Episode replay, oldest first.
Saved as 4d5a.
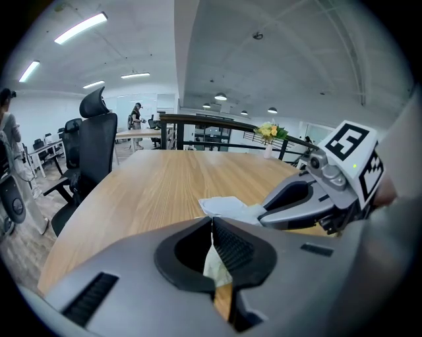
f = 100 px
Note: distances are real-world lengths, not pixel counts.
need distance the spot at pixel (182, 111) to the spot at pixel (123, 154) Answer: My estimate is 4.62 m.
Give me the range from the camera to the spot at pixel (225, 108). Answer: Roughly 5.71 m from the viewpoint.
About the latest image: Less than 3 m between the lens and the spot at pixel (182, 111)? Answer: No
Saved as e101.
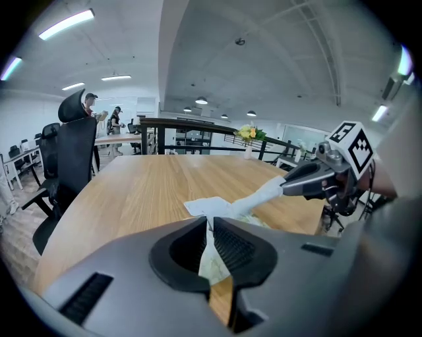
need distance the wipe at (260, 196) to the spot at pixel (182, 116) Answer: It's about 7.24 m.
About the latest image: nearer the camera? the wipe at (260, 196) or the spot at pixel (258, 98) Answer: The wipe at (260, 196) is closest.
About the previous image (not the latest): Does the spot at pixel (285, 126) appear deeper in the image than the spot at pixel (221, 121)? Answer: Yes
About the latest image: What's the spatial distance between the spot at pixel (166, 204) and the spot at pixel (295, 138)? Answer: ~6.47 m
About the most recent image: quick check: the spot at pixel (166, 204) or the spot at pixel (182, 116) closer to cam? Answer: The spot at pixel (166, 204) is closer to the camera.
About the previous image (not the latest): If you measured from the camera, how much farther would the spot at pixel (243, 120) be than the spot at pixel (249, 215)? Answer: Around 6.29 m, I think.
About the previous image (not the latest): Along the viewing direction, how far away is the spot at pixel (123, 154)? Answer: The depth is 2.75 m.
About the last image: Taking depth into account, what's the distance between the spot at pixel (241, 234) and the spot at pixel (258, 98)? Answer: 6.16 m
